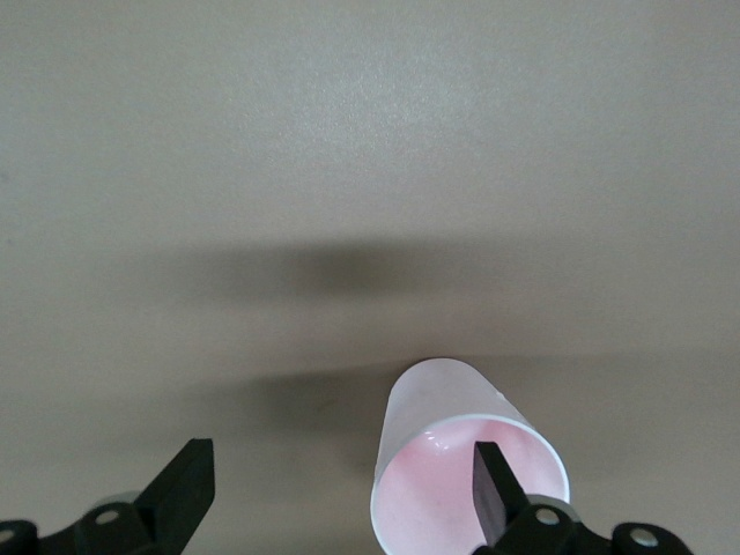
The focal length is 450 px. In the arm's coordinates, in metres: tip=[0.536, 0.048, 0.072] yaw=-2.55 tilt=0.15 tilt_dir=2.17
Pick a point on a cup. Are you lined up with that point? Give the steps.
Cup: at (445, 407)
Going straight down, the gripper lands at: (354, 363)
Error right in the image ≈ 0.038 m
Error up in the image ≈ 0.010 m (as if seen from straight overhead; perspective puts the point's pixel below the landing spot)
Image right, in the arm's axes = (cos(yaw), sin(yaw)) = (cos(-2.55), sin(-2.55)) = (-0.830, -0.558)
Image up, in the arm's axes = (-sin(yaw), cos(yaw)) = (0.558, -0.830)
Move = error right × image right + error up × image up = 0.038 × (-0.830, -0.558) + 0.010 × (0.558, -0.830) = (-0.026, -0.030) m
Goal = tip + move = (0.536, 0.048) + (-0.026, -0.030) = (0.510, 0.018) m
Length of the move = √((-0.026)² + (-0.030)²) = 0.040 m
Lined up (within 0.02 m)? 0.040 ≥ 0.02, so no
